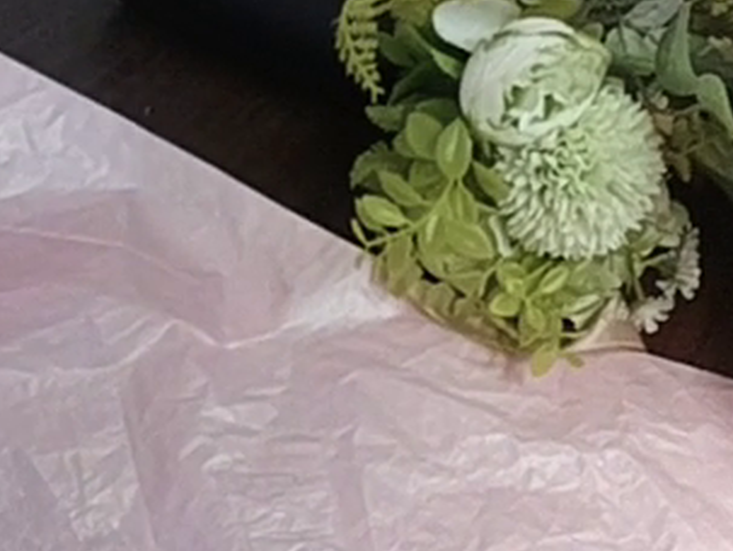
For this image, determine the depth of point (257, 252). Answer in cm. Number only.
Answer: 28.4
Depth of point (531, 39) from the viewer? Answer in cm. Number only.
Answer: 25.1
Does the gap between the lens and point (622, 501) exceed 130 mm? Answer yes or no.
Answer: yes
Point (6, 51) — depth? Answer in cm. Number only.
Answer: 42.1
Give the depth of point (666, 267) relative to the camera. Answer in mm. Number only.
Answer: 328
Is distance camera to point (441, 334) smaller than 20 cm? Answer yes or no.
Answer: no
